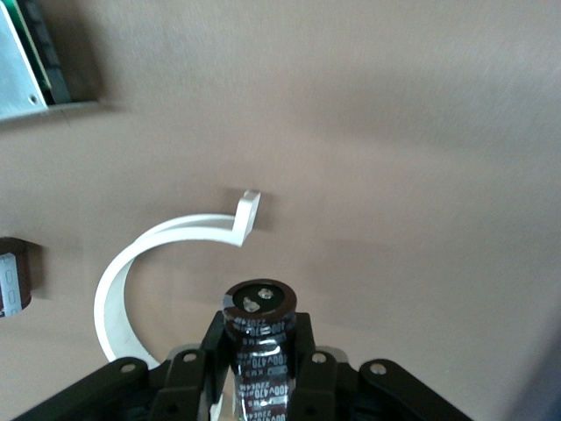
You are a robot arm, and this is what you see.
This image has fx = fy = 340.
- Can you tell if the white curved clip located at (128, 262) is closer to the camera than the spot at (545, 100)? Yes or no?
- No.
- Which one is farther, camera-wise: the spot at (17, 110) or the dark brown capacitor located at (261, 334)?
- Of the spot at (17, 110) and the dark brown capacitor located at (261, 334), the one sitting further away is the spot at (17, 110).
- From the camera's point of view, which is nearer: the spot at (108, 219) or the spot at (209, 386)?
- Checking the spot at (108, 219) against the spot at (209, 386), the one with less depth is the spot at (209, 386).
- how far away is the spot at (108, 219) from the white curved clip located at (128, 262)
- The vector from the white curved clip located at (128, 262) to the spot at (108, 219) has a length of 35 mm.
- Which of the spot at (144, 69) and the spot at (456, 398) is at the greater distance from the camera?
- Of the spot at (144, 69) and the spot at (456, 398), the more remote from the camera is the spot at (456, 398).
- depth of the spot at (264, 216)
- The estimated depth of the spot at (264, 216) from the camera is 209 mm.
